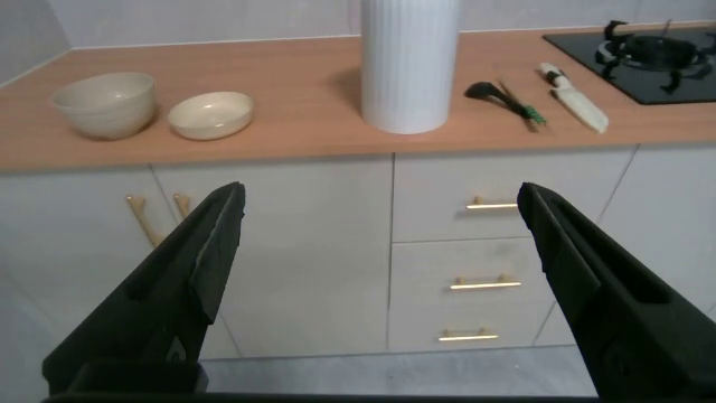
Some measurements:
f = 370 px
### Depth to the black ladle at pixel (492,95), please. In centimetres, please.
Roughly 63.9 centimetres from the viewpoint.

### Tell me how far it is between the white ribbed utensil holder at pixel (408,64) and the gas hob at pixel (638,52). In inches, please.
My estimate is 23.8 inches.

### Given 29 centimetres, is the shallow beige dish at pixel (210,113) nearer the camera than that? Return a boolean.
false

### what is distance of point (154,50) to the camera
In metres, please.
I'd say 0.963 metres.

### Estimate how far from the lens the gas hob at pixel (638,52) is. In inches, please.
Somewhere near 30.4 inches.

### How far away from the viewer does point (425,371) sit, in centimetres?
I'd say 102.4 centimetres.

